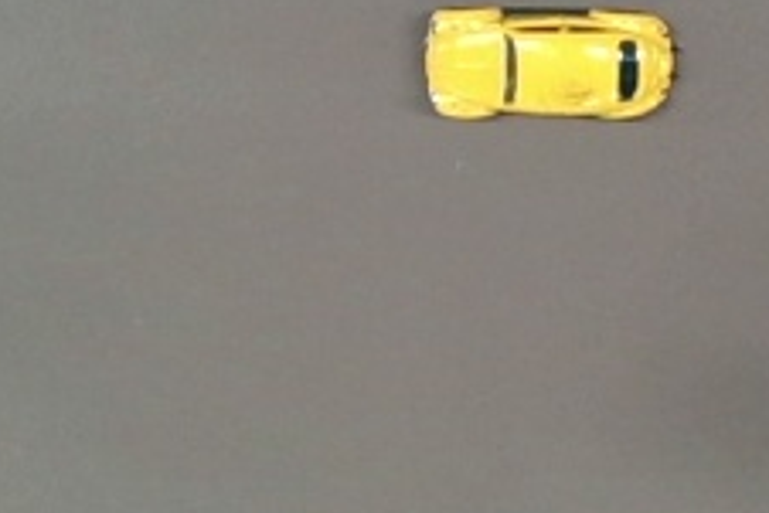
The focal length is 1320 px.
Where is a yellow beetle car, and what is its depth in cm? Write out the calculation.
Position in the image: (535, 62)
Edges: (427, 62), (675, 62)
Size in the image = 675 - 427 = 248 px
Actual size ≈ 10.6 cm
Distance = focal length × actual size / size in the image = 1320 × 10.6 / 248 = 56.4 cm
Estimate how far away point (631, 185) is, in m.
0.595
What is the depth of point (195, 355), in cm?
61.8
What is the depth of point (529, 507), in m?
0.624
